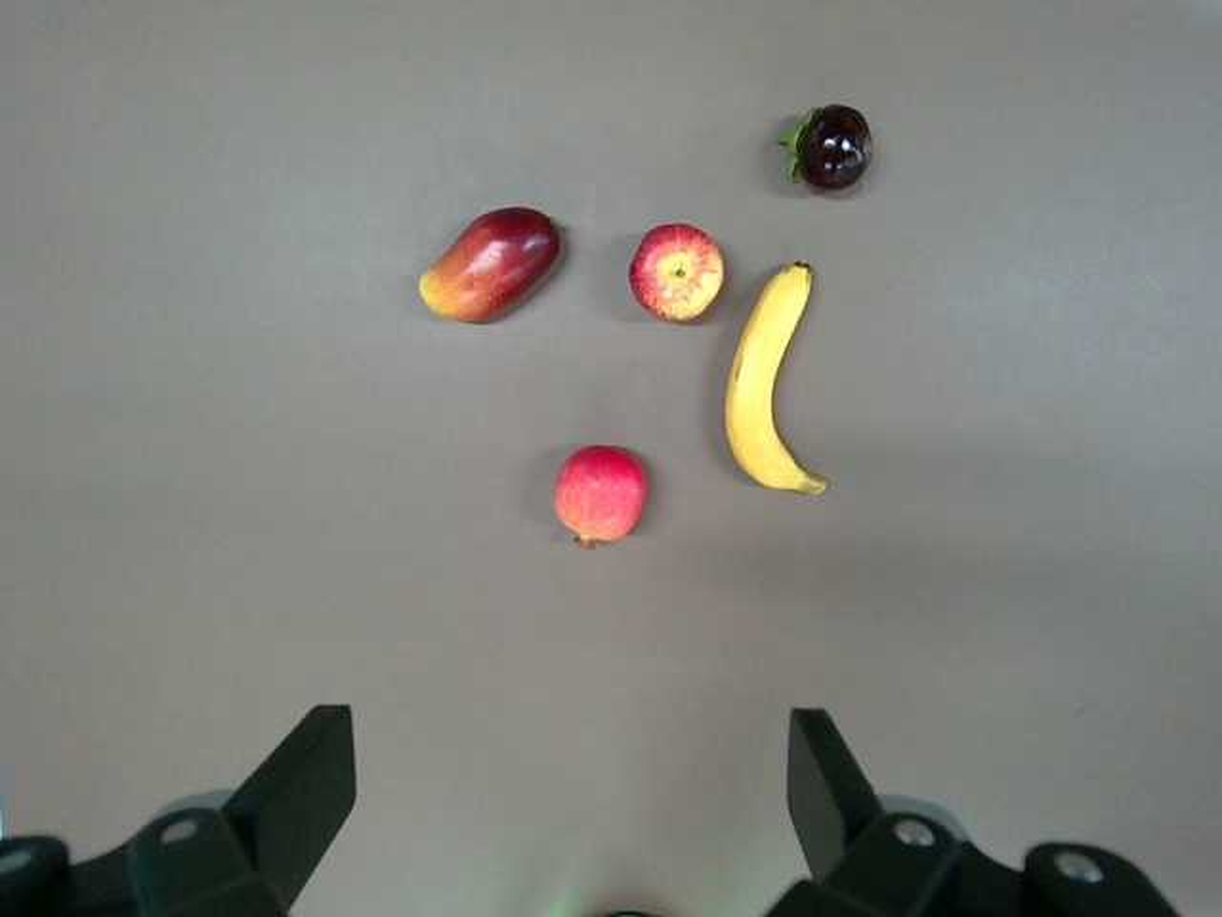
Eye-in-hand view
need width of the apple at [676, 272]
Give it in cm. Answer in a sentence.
Measured across, the apple at [676, 272] comes to 6.8 centimeters.

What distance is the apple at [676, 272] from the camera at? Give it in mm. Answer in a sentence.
In camera coordinates, the apple at [676, 272] has a depth of 560 millimeters.

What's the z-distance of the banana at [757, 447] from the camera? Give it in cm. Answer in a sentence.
The range from the camera to the banana at [757, 447] is 60.6 centimeters.

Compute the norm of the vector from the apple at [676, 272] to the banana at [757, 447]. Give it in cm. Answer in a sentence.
distance from the apple at [676, 272] to the banana at [757, 447] is roughly 15.6 centimeters

